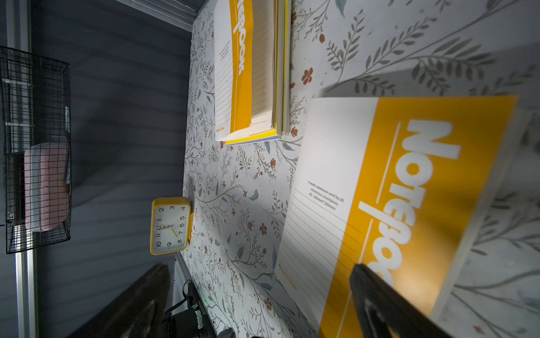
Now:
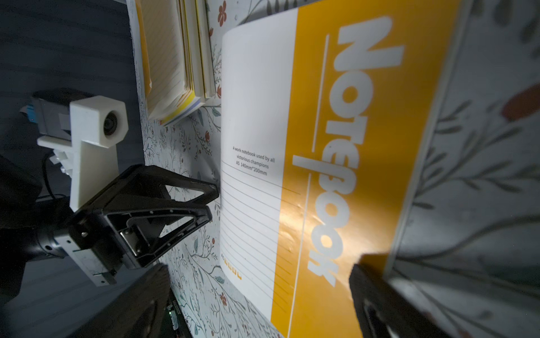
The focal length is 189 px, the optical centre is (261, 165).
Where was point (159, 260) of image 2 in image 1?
[185, 260]
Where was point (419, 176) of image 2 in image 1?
[477, 232]
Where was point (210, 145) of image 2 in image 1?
[276, 170]
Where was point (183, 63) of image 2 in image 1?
[271, 108]
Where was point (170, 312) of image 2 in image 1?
[195, 311]
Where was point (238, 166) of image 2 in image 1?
[310, 196]
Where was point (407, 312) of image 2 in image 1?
on the gripper
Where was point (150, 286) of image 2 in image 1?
on the gripper
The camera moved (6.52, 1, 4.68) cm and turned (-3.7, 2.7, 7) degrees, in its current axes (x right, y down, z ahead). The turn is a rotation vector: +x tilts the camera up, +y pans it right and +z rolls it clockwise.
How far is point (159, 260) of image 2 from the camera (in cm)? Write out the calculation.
In image 1: (185, 260)
Lens distortion: small, but non-square pixels can throw off triangulation
Depth ≈ 56.4 cm
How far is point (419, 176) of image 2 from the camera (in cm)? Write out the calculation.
In image 1: (477, 232)
Lens distortion: small
Corrected for the turn = (477, 232) rotated by (3.7, -2.7, -7) degrees = (460, 191)
Disparity in x = 460 - 419 = 41 px
Pixels from centre = 460 - 261 = 199 px
Depth = (focal length × move right - pixels from centre × move ahead) / disparity = (189 × 6.52 - 199 × 4.68) / 41 = (1232.28 - 931.32) / 41 = 300.96 / 41 = 7.3 cm
